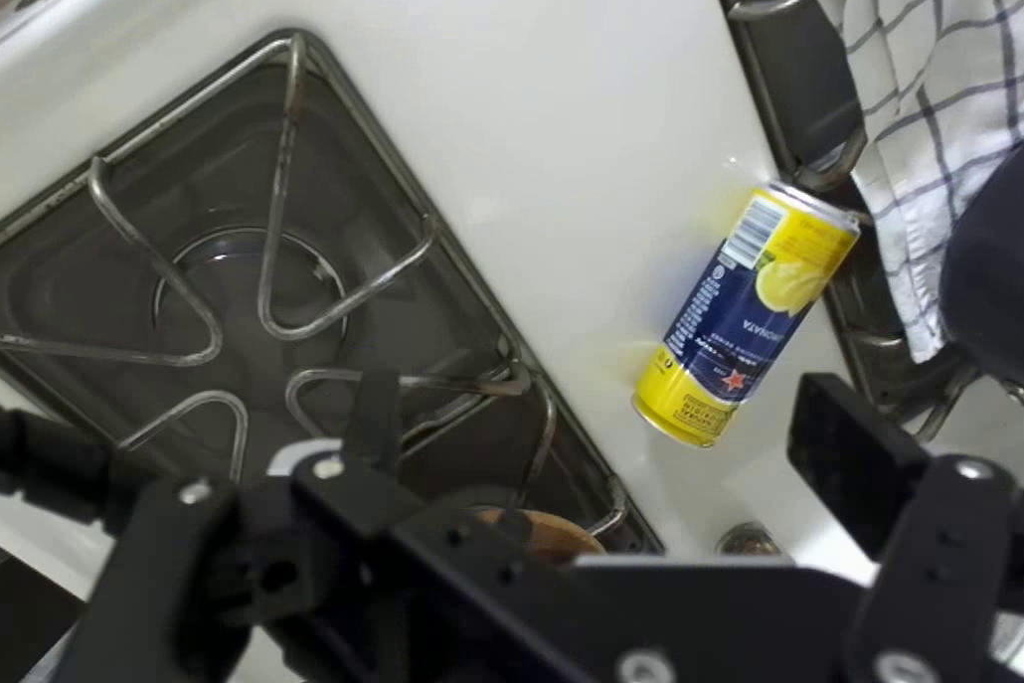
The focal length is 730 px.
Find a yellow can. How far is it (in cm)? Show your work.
Position in the image: (743, 314)
Edge pixels: (668, 435), (816, 198)
Span in the image = √((816 - 668)² + (435 - 198)²) = 279 px
Physical span ≈ 14.6 cm
Depth = focal length × physical span / span in the image = 730 × 14.6 / 279 = 38.2 cm
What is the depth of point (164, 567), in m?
0.088
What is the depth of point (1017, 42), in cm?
37.0
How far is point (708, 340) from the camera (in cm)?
39.0
